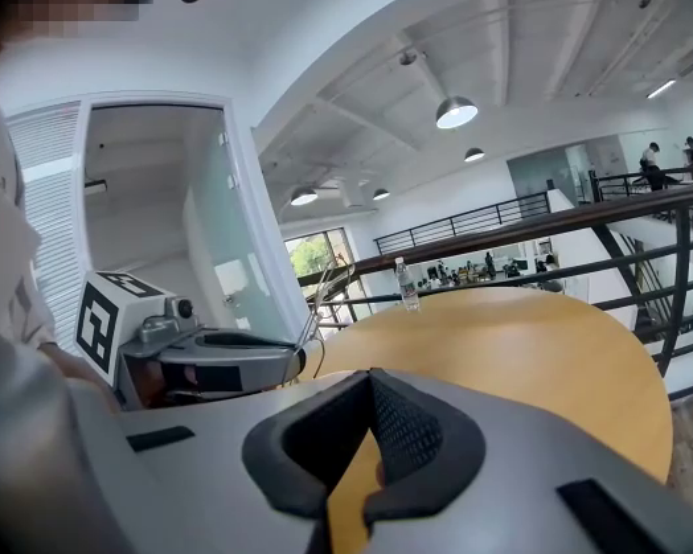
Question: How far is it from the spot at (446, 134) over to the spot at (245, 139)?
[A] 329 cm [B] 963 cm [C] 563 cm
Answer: [C]

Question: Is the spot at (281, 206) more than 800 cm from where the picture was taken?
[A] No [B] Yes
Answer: [A]

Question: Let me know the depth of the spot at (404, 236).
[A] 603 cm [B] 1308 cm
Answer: [A]

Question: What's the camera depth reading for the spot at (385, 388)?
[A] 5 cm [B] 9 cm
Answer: [B]

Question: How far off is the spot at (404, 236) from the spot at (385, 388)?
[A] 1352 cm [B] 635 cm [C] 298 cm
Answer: [B]

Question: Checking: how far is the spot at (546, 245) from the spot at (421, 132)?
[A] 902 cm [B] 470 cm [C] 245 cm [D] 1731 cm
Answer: [B]

